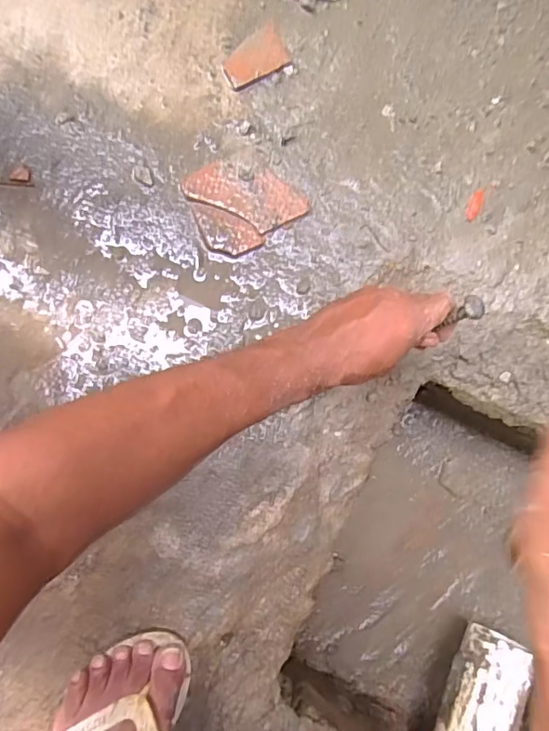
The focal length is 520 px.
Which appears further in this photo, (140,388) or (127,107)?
(127,107)

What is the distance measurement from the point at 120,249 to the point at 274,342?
0.779 feet

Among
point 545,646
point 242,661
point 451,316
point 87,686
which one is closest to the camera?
point 545,646

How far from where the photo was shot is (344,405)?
1.863ft

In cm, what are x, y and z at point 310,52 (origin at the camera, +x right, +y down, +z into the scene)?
(4.0, -34.7, 57.7)

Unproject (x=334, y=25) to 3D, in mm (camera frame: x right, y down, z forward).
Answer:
(67, -381, 582)

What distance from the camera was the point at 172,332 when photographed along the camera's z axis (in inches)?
21.05

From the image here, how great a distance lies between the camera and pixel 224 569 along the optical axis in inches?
20.35

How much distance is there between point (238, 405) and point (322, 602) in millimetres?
519

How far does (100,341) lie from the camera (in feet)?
1.728

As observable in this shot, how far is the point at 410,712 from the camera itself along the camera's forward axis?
734 mm

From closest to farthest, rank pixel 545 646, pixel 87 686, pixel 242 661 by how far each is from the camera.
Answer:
pixel 545 646 → pixel 87 686 → pixel 242 661

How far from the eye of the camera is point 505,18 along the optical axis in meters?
0.596

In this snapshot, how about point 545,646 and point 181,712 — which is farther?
point 181,712

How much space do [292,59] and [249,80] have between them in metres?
0.055

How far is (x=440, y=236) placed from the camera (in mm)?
568

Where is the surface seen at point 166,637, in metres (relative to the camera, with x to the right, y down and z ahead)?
(-0.104, 0.261, 0.499)

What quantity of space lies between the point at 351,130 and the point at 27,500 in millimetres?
500

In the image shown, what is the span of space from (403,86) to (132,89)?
0.297 meters

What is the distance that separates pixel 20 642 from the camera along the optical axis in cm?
50.2

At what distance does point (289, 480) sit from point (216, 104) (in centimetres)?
40.8

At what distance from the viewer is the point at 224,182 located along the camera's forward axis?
0.549 metres
